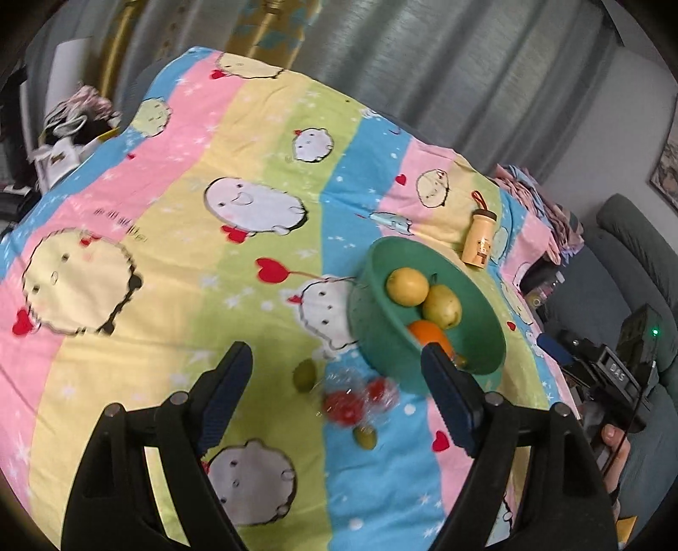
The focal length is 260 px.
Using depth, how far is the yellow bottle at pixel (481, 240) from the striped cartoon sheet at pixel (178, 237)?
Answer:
approximately 60 centimetres
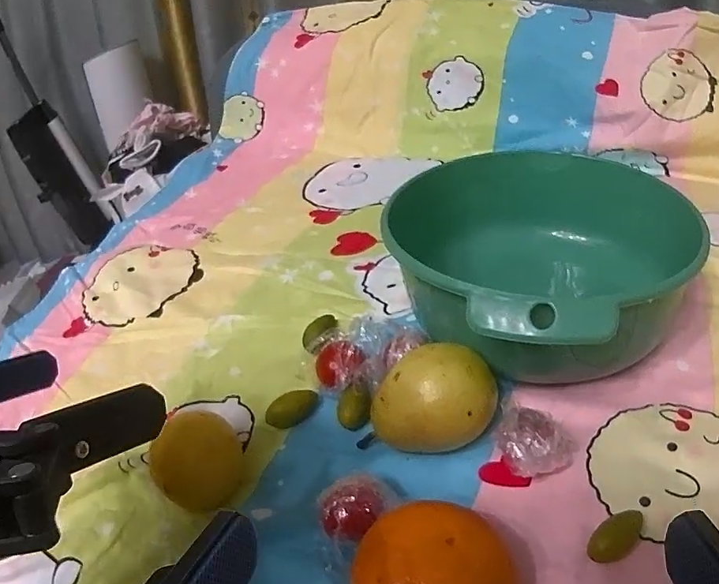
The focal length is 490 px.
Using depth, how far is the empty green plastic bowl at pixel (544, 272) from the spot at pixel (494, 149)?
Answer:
approximately 29 centimetres
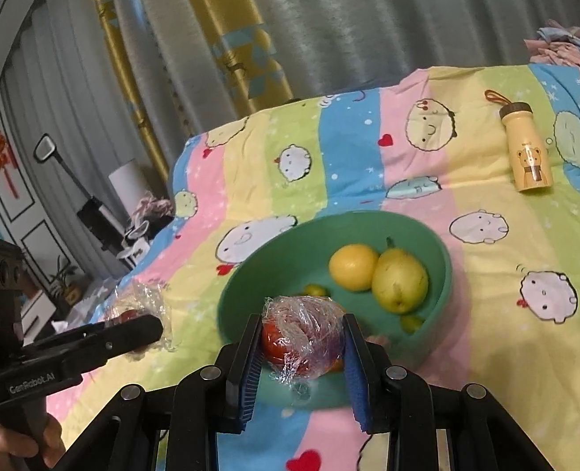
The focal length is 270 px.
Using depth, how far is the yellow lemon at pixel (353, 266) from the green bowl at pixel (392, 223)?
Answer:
approximately 6 centimetres
